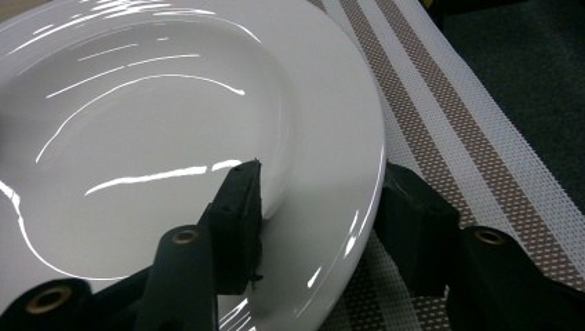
Compute the depth of the spot at (370,197) in camera coordinates.
1: 39mm
2: 79mm
Answer:
2
When you look at this photo, can you tell me which of the two, the spot at (362,177) or the spot at (447,17), is positioned farther away from the camera that took it?
1: the spot at (447,17)
2: the spot at (362,177)
Answer:
1
I need the depth offset of the spot at (433,101) relative to the spot at (330,237), please.
1: 80mm
2: 238mm
3: 138mm
4: 46mm
Answer:
1
Estimate how far from the lens the spot at (315,225) is.
1: 43mm
2: 146mm
3: 23mm
4: 79mm
Answer:
4
Camera-to-spot at (388,297) range?
1: 71mm
2: 175mm
3: 111mm
Answer:
3
